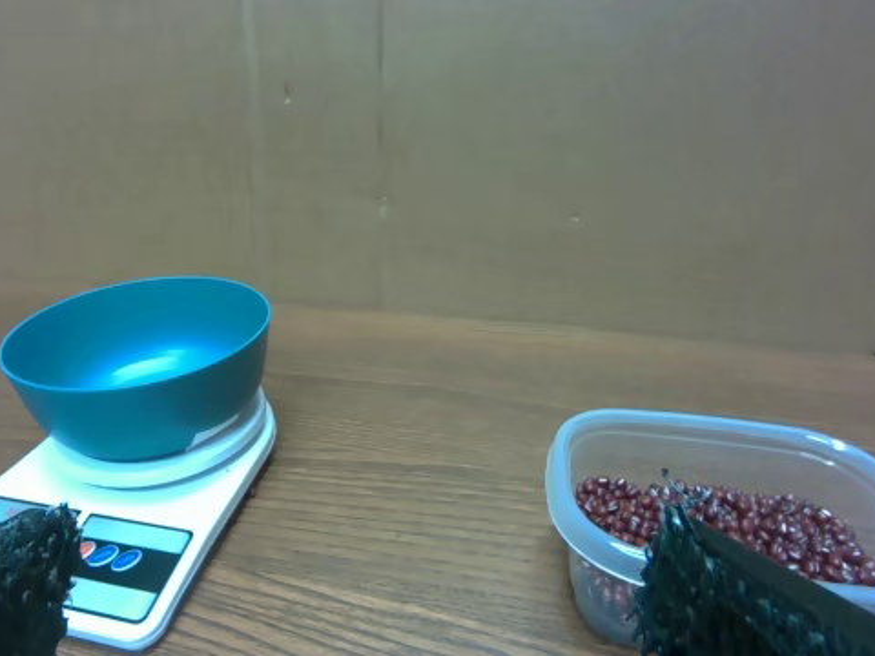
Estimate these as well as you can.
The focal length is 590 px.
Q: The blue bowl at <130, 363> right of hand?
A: no
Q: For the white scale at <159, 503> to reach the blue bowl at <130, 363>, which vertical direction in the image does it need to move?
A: up
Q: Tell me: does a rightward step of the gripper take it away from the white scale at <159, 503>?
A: yes
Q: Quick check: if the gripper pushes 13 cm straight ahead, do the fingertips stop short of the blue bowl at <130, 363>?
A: yes
